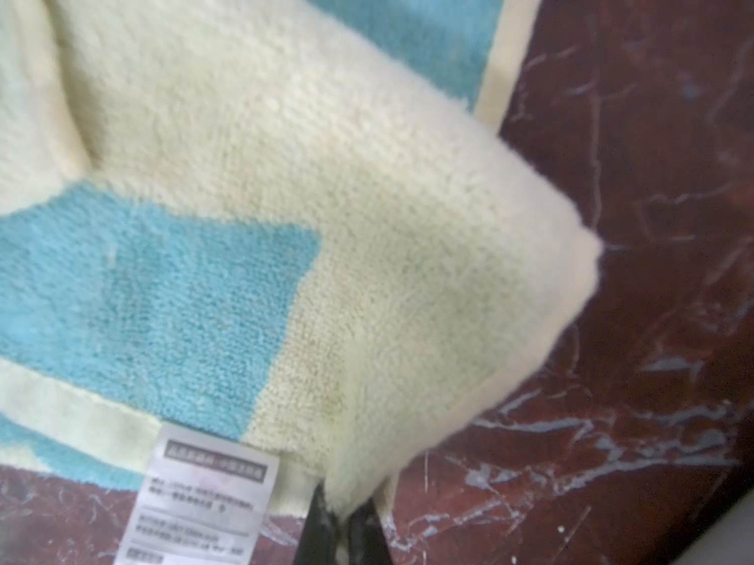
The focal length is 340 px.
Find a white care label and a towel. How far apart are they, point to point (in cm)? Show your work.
White care label: at (183, 558), depth ≈ 8.5 cm
Towel: at (196, 221), depth ≈ 6.9 cm
Difference across the image ≈ 7.5 cm
Depth difference = 8.5 − 6.9 = 1.6 cm
Straight-line distance = √(difference across the image² + depth difference²) = √(7.5² + 1.6²) = 7.7 cm
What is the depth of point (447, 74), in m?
0.068
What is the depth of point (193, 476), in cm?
8.5
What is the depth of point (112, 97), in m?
0.062
